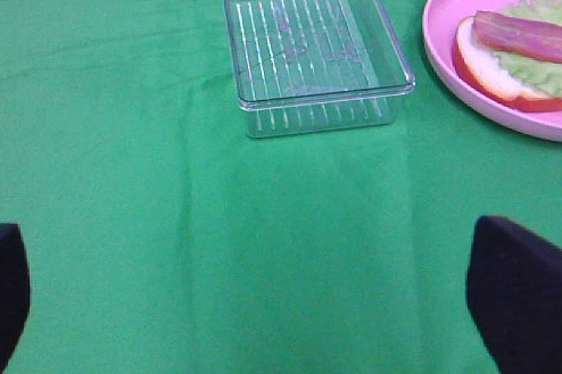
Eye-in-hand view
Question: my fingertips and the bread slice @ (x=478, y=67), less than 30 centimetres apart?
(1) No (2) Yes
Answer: (1)

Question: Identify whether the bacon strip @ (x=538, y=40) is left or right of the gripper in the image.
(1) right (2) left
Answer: (1)

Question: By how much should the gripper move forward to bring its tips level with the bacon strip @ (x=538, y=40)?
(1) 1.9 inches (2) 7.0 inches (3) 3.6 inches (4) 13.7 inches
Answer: (4)

